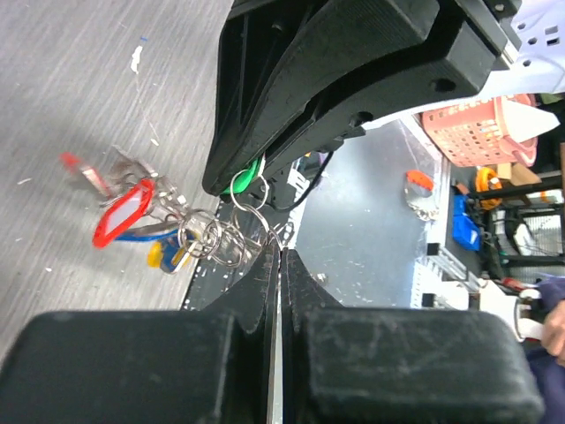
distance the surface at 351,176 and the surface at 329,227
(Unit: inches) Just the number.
4.5
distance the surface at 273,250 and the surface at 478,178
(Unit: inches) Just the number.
141.3
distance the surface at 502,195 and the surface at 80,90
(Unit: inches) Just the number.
140.6
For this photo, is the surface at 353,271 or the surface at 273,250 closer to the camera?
surface at 273,250
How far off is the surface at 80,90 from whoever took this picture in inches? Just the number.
12.8
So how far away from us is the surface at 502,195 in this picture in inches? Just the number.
123.4
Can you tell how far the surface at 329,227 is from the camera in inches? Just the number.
21.5
